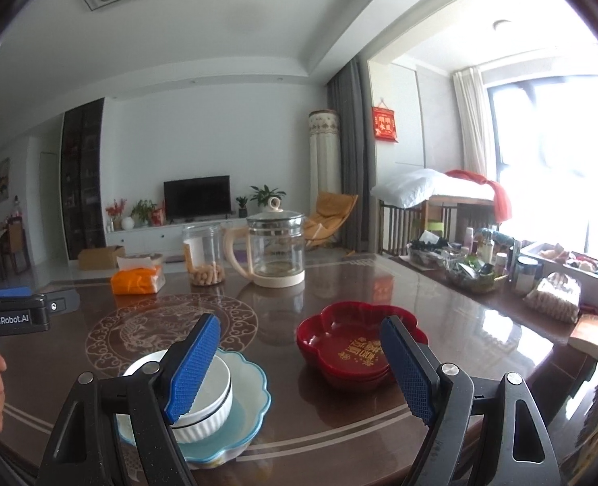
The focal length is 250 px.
From the lens, pixel (x=172, y=57) is about 2.14m away.
For pixel (x=283, y=77) versus pixel (x=279, y=248), the deeper object is pixel (x=283, y=77).
Between pixel (x=412, y=275) and pixel (x=459, y=163), the one more in the foreground is pixel (x=412, y=275).
Seen from the camera, pixel (x=416, y=103) lies at a depth of 2.49m.
Measured from the camera, pixel (x=162, y=182) is 2.77m away.
Measured point to point, pixel (x=172, y=57) and pixel (x=283, y=77) are 1.50m apart.
